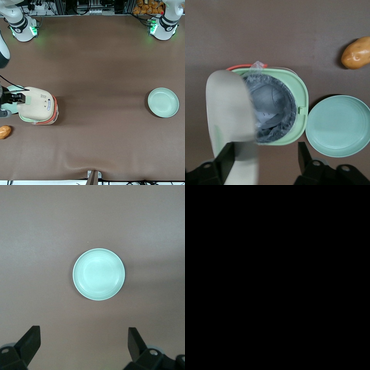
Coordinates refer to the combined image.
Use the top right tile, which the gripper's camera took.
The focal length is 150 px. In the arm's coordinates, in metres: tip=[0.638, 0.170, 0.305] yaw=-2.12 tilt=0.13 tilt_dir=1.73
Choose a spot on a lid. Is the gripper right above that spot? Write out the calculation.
Lid: at (230, 112)
Spot straight below the gripper: (279, 104)
Gap right in the image ≈ -0.037 m
Gap up in the image ≈ 0.035 m, ignoring height (the point only appears below the landing spot because of the viewpoint)
Image right, in the arm's axes = (cos(yaw), sin(yaw)) = (cos(-2.12), sin(-2.12)) = (-0.522, -0.853)
Image up, in the arm's axes = (-sin(yaw), cos(yaw)) = (0.853, -0.522)
Move = gap right · image right + gap up · image up = -0.037 · (-0.522, -0.853) + 0.035 · (0.853, -0.522) = (0.049, 0.013) m
New position = tip + move = (0.638, 0.170) + (0.049, 0.013) = (0.687, 0.183) m
Length of the move = √(0.049² + 0.013²) = 0.051 m
Lined up (within 0.02 m)? 0.051 ≥ 0.02, so no
